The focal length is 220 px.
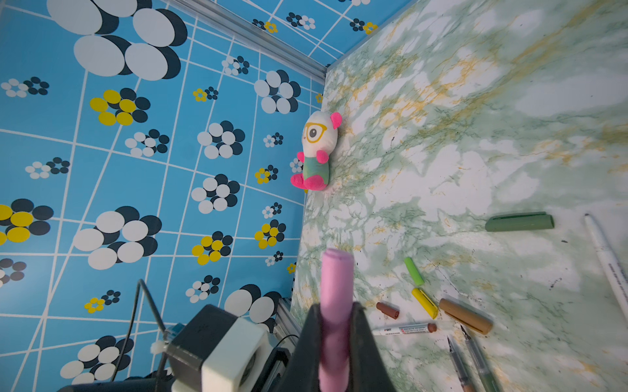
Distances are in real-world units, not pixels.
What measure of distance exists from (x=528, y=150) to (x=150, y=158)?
715mm

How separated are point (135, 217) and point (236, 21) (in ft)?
1.754

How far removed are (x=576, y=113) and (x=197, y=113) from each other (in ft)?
2.318

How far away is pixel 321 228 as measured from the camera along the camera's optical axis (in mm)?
572

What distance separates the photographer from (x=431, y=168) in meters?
0.337

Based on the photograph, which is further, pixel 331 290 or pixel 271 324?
pixel 271 324

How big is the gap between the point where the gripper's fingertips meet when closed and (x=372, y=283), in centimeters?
33.5

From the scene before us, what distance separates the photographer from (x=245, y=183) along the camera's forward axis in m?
0.649

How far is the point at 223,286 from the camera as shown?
2.066 feet

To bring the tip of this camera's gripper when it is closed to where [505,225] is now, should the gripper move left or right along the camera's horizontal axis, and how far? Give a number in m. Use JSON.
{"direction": "right", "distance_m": 0.191}

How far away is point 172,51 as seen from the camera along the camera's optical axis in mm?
539

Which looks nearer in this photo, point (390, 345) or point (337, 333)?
point (337, 333)

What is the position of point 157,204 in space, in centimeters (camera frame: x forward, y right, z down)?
(53.7, -43.1, 3.1)

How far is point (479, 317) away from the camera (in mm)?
250

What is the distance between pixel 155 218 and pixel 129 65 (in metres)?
0.336

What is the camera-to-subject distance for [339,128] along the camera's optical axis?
57.4 centimetres

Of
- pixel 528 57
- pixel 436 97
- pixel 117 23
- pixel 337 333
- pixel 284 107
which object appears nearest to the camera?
pixel 337 333

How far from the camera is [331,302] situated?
82 millimetres

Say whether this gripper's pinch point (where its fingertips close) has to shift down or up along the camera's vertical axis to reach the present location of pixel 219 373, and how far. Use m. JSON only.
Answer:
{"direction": "down", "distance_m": 0.036}

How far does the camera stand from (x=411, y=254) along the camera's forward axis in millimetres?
342

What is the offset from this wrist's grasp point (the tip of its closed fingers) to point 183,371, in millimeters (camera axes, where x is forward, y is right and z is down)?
(25, -81, 42)

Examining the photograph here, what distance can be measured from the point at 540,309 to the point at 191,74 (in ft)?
2.536

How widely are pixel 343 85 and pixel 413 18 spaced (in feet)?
0.717

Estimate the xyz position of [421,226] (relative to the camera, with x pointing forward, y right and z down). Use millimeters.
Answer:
(336, 136, 52)

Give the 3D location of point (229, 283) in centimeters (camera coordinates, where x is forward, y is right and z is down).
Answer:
(63.7, -30.1, 25.5)

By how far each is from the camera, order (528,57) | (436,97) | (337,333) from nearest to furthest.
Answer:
(337,333)
(528,57)
(436,97)

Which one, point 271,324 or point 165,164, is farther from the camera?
point 271,324
